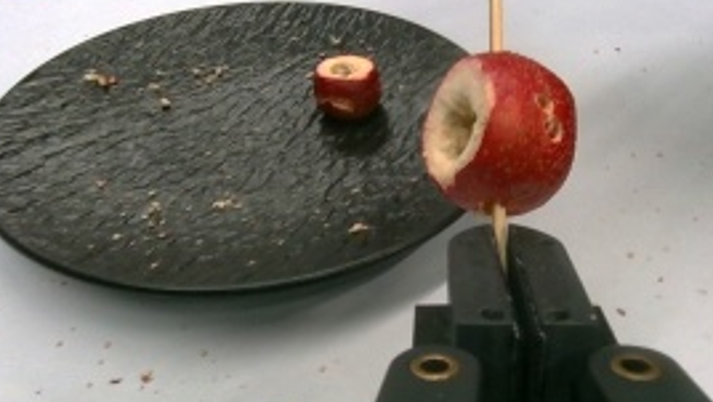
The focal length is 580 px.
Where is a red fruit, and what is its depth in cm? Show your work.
Position in the image: (498, 131)
Opposite edges: (493, 207), (507, 53)
Size in the image = sqrt((507 - 493)**2 + (207 - 53)**2) = 155 px
True size ~ 2.6 cm
Distance = focal length * true size / size in the image = 580 * 2.6 / 155 = 9.7 cm
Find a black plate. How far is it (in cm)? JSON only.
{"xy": [216, 193], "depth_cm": 22.0}
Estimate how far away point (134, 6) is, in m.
0.35
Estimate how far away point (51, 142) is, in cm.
22.6
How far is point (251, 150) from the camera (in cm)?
24.1
